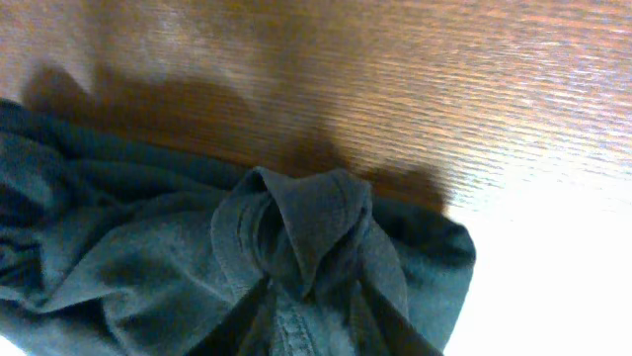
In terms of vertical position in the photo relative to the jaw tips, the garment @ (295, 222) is further up.
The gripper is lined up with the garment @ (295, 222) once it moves 0 cm left and 2 cm up.
